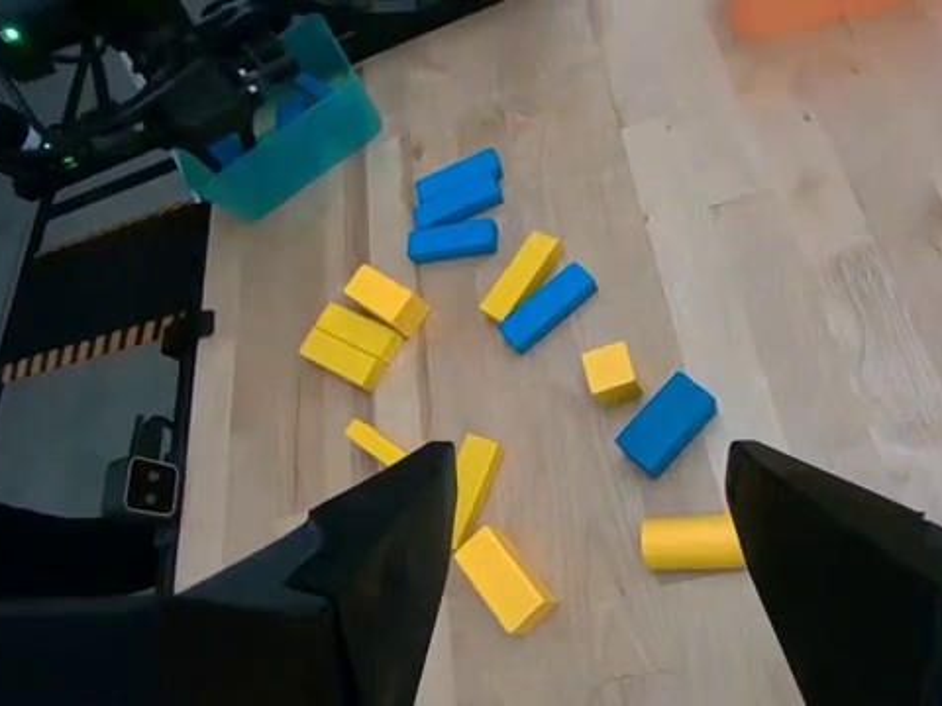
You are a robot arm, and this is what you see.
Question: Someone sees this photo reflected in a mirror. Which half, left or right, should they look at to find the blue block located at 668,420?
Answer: Left.

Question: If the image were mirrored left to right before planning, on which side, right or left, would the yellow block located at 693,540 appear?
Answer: Left.

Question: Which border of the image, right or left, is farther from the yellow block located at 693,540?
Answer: Left.

